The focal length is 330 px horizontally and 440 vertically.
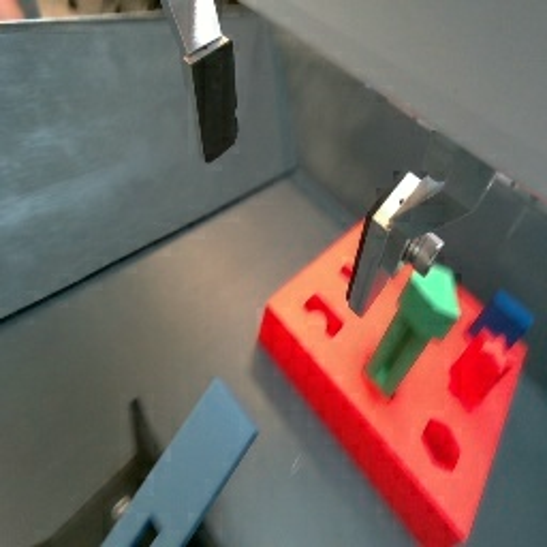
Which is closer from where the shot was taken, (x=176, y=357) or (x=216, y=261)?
(x=176, y=357)

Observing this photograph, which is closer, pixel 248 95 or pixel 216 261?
pixel 216 261

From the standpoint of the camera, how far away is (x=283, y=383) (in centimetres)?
36.3

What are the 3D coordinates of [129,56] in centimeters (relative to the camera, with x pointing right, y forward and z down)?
(-17.5, 41.9, -20.6)

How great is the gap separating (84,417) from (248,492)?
0.512 ft

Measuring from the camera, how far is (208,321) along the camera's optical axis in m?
0.39

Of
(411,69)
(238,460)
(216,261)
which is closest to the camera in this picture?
(411,69)

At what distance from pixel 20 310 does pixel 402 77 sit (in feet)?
1.29

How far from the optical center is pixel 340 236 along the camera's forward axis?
0.53 metres

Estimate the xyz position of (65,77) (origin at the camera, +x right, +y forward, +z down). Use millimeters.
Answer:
(-227, 370, -165)

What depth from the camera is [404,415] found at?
12.38 inches

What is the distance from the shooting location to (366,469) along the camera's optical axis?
12.69 inches

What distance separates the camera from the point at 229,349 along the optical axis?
1.219ft

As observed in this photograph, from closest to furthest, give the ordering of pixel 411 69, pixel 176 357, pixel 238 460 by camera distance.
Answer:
pixel 411 69 → pixel 238 460 → pixel 176 357

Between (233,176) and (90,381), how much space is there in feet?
0.97

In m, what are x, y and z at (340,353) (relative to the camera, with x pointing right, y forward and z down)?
(0.074, 0.338, 0.061)

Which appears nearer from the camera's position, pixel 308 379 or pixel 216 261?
pixel 308 379

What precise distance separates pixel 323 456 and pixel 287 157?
393mm

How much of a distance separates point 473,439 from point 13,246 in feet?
1.55

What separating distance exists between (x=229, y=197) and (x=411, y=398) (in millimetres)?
321

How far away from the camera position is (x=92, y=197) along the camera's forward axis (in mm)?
381

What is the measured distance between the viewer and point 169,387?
13.05 inches

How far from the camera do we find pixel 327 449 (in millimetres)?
333
